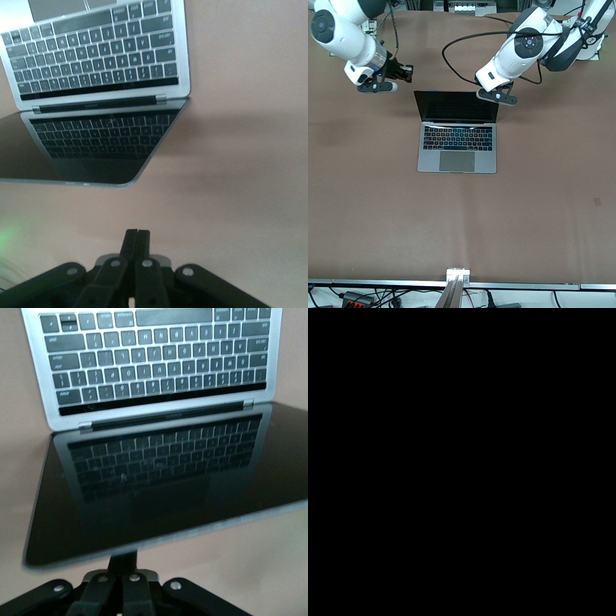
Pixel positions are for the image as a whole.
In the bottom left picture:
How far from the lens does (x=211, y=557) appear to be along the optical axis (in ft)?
1.41

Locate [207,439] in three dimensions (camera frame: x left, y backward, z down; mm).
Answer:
(-51, -244, -21)

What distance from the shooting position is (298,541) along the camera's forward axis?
0.48 metres

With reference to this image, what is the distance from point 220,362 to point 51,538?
285mm

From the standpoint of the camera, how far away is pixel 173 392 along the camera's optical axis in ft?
1.02

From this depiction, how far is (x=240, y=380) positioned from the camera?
0.33 m

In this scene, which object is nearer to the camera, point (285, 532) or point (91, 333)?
point (91, 333)

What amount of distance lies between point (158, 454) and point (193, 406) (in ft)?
0.43

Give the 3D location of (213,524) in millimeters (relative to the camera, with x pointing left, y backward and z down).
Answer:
(-31, -132, 33)

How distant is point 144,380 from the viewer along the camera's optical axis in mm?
295

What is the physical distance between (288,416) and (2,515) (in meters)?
0.36

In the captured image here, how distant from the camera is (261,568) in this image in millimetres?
476

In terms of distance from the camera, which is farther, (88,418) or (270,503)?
(88,418)

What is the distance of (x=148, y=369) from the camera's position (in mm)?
293

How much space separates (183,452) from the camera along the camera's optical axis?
0.22 meters

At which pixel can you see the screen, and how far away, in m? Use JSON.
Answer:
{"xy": [158, 482], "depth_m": 0.175}

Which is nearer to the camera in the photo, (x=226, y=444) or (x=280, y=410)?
(x=226, y=444)

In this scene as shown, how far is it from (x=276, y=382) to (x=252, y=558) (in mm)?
306
